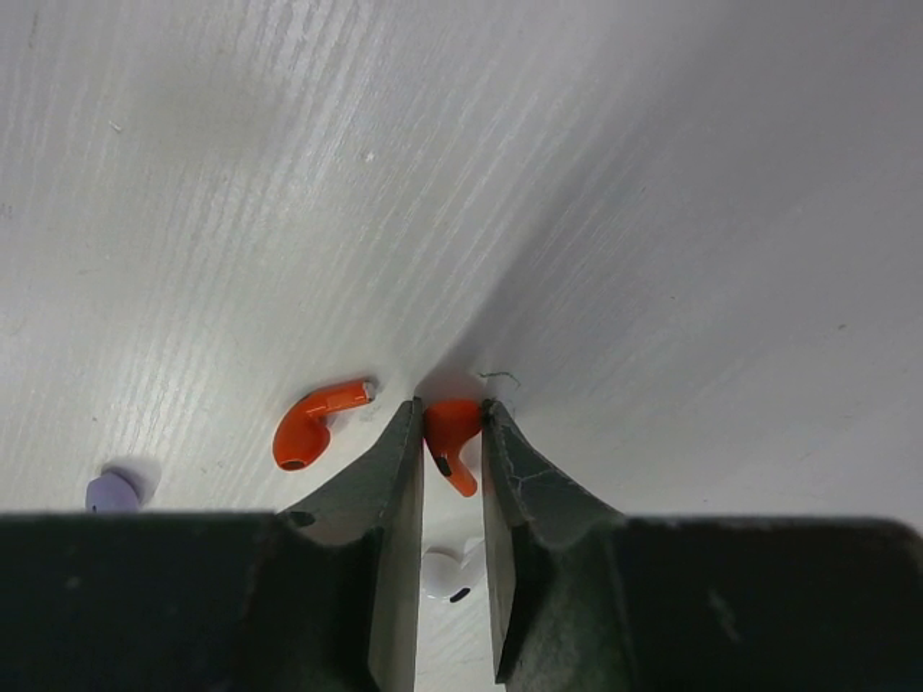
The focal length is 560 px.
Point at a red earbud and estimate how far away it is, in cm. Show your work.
Position in the image: (303, 436)
Edges: (277, 462), (354, 380)
Span in the image = √((354 - 277)² + (462 - 380)²) = 112 px
Actual span ≈ 2.9 cm
Distance from the camera = focal length × actual span / span in the image = 560 × 2.9 / 112 = 14.5 cm
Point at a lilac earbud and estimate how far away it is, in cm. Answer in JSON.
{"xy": [110, 493], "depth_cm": 17.0}
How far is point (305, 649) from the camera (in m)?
0.040
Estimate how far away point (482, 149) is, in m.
0.115
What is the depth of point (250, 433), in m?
0.161
